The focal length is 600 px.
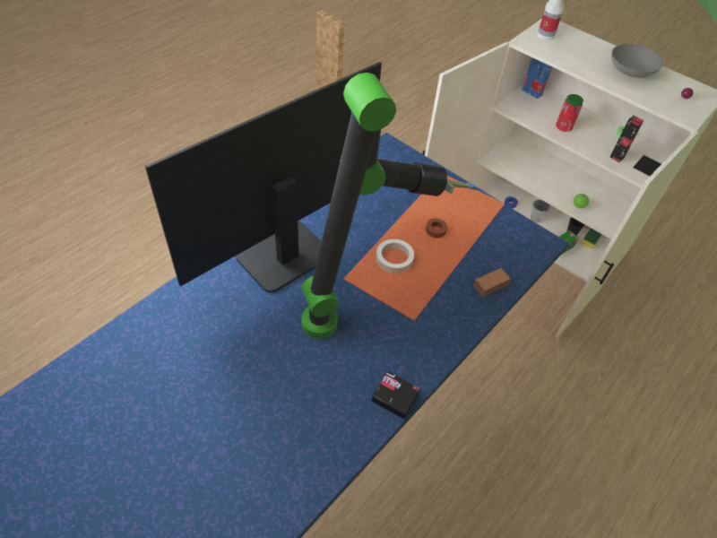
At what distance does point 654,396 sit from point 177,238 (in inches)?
81.30

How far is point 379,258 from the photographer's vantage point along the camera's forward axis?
1605mm

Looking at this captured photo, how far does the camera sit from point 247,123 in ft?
4.000

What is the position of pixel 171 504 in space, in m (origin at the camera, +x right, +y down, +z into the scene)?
(-0.376, 0.474, 1.204)

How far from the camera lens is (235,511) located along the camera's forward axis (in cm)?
120.2

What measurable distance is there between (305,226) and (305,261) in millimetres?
128

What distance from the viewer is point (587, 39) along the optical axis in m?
2.414

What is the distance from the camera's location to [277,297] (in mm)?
1539

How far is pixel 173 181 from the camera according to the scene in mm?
1184

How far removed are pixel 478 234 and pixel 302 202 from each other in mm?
529

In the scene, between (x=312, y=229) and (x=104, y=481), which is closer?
(x=104, y=481)

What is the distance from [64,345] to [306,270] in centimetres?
139.2

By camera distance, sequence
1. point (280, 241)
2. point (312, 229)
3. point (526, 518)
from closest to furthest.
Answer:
point (280, 241) < point (312, 229) < point (526, 518)

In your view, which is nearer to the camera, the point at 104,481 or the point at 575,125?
the point at 104,481

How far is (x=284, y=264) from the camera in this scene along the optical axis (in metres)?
1.594

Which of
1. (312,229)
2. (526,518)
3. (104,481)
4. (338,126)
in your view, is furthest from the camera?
(526,518)

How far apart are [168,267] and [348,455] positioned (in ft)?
5.595

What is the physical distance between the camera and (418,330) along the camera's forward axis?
150.1cm

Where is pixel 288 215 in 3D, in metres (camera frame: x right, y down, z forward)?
(-0.173, -0.131, 1.468)

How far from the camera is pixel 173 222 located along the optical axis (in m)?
1.256

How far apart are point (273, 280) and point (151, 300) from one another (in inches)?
12.26

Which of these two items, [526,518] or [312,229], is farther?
[526,518]

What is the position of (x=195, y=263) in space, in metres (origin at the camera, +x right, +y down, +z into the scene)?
(-0.378, -0.014, 1.388)
